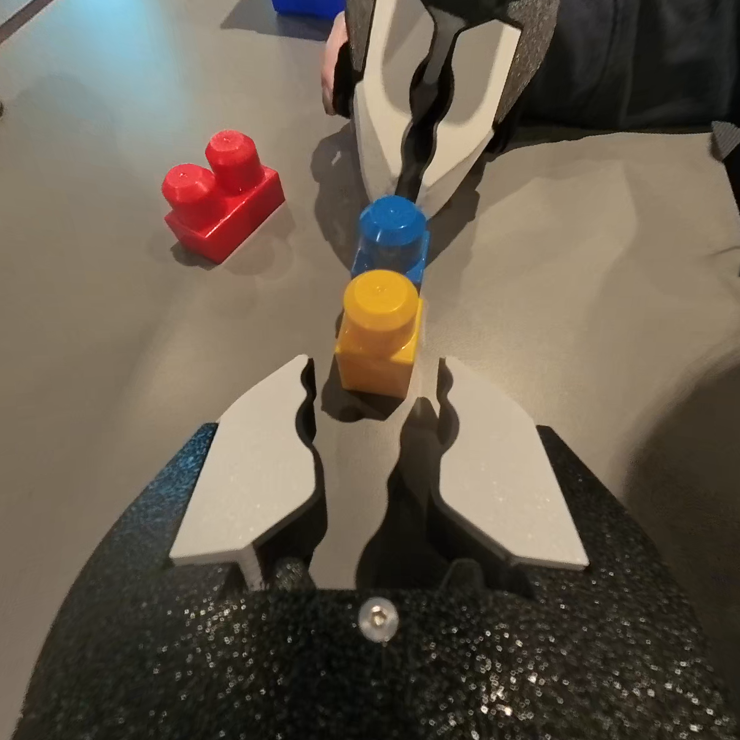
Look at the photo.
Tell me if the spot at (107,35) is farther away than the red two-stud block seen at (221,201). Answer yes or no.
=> yes
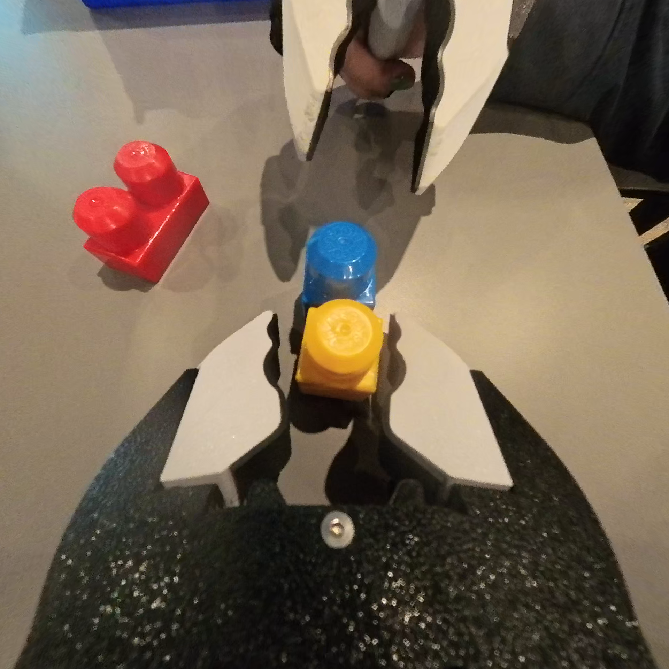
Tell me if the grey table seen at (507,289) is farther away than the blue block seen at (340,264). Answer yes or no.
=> yes
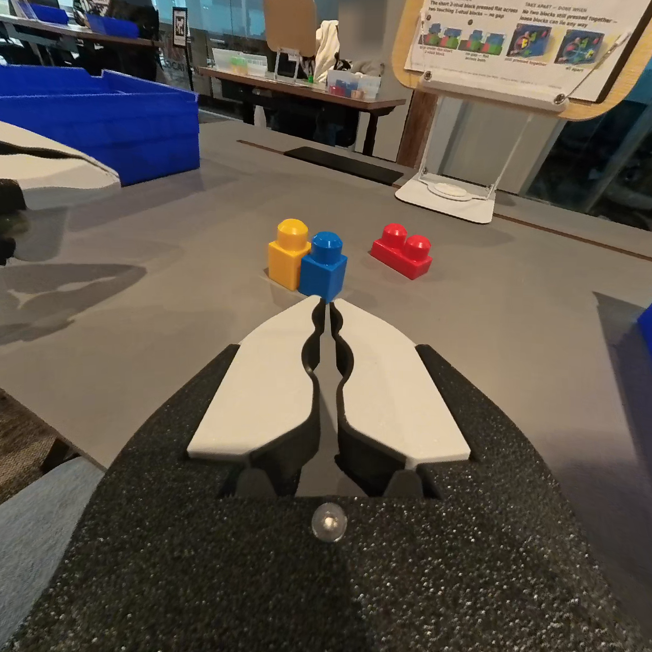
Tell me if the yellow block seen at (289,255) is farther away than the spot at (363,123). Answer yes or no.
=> no
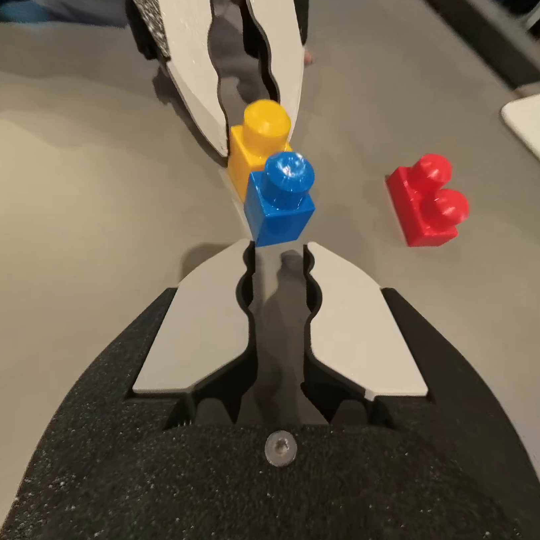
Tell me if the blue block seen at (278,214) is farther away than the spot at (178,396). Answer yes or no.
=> yes
